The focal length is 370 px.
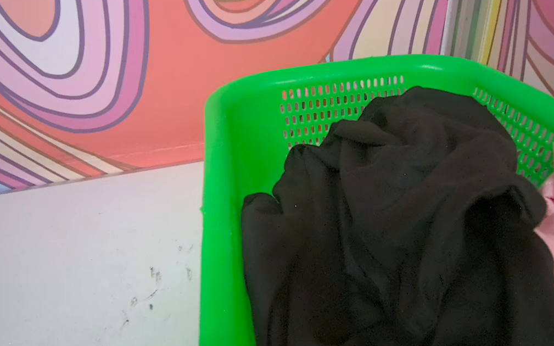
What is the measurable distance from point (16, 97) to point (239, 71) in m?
0.228

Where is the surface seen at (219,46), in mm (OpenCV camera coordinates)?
(-60, -132, 423)

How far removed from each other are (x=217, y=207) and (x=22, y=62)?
33.1cm

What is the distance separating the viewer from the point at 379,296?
180mm

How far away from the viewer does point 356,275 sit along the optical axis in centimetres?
19.2

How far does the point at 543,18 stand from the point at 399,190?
28.5cm

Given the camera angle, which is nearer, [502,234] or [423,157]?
[502,234]

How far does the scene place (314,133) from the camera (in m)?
0.362

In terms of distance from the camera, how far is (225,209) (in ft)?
0.636

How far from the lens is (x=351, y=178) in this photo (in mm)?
202

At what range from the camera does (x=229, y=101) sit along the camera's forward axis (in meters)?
0.322

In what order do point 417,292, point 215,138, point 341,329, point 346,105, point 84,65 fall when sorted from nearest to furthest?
point 417,292, point 341,329, point 215,138, point 346,105, point 84,65

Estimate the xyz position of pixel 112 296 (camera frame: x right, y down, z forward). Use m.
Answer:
(-0.118, 0.085, 0.290)

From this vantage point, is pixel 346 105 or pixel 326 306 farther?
pixel 346 105

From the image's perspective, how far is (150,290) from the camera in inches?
11.44

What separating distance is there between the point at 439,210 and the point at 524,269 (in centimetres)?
4.8

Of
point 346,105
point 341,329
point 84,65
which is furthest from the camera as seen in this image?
point 84,65

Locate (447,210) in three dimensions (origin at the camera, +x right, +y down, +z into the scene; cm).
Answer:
(6.6, 1.4, 13.5)

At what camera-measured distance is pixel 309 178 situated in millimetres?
247

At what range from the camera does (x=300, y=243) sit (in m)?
0.184

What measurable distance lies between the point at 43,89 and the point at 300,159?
0.310 meters

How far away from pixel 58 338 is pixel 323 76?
278 millimetres

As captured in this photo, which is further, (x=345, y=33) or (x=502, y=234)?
(x=345, y=33)
